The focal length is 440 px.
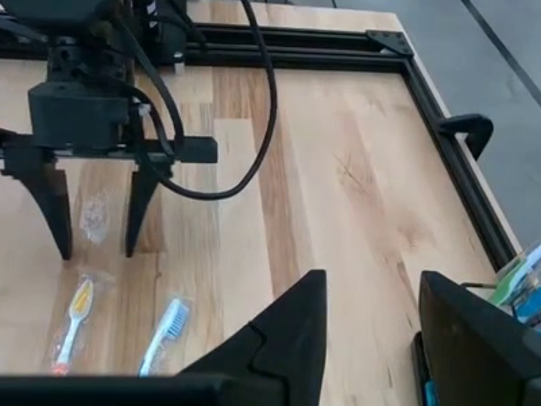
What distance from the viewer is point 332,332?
14.57 inches

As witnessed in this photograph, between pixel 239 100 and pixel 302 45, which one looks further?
pixel 302 45

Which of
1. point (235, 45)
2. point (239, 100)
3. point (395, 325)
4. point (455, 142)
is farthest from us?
point (235, 45)

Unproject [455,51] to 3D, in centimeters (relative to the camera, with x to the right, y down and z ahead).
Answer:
(101.8, -83.5, 231.0)

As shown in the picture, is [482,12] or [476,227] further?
[482,12]

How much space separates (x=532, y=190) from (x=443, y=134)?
1.448 metres

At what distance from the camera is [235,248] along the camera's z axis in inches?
16.44

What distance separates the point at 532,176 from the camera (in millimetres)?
1734

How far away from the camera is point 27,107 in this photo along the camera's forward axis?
0.518 meters

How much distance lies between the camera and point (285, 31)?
637 mm

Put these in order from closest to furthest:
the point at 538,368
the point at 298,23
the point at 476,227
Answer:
the point at 538,368 < the point at 476,227 < the point at 298,23

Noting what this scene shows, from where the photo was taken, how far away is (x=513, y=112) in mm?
2009

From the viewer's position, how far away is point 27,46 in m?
0.559

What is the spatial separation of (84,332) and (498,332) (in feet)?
1.161

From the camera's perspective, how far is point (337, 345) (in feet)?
1.188

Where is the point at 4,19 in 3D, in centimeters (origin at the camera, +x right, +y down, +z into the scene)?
(-30.2, -21.1, 55.4)

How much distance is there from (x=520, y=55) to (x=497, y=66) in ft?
0.821

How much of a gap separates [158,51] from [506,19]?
9.212 feet

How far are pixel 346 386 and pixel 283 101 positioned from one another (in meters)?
0.356

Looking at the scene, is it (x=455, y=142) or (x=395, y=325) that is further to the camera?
(x=455, y=142)

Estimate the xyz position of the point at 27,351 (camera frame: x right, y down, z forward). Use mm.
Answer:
(-178, 111, 349)

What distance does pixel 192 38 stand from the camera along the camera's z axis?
0.601 metres

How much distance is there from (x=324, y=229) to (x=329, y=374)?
14.4 centimetres
